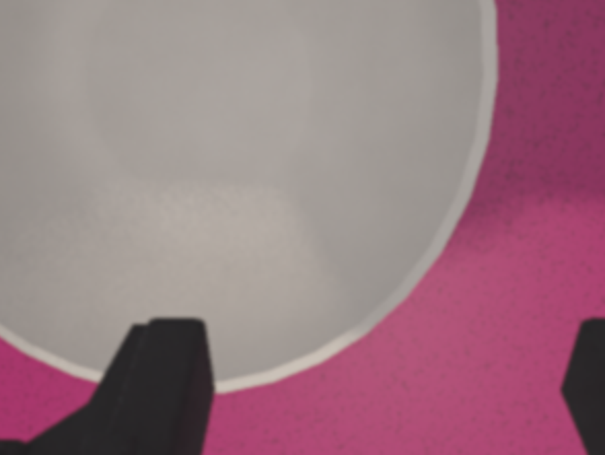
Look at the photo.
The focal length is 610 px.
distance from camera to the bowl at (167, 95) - 18.8 centimetres
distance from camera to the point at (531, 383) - 19.6 centimetres
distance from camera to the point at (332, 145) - 18.4 centimetres
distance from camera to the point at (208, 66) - 18.5 centimetres
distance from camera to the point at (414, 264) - 14.9 centimetres
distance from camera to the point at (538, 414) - 19.7 centimetres
